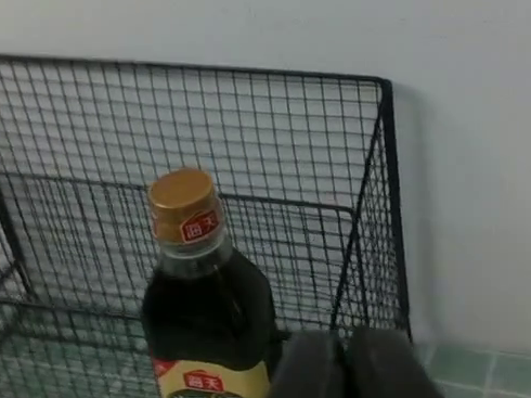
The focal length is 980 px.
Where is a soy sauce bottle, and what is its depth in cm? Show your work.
Position in the image: (207, 302)
Endpoints: (144, 330), (272, 298)
Apparent size = sqrt((272 - 144)**2 + (330 - 298)**2) = 132 px
Physical size ~ 7.1 cm
Distance = focal length * physical size / apparent size = 980 * 7.1 / 132 = 52.7 cm
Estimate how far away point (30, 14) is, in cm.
72.2
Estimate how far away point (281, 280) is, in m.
0.798
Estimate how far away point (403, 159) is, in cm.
69.3
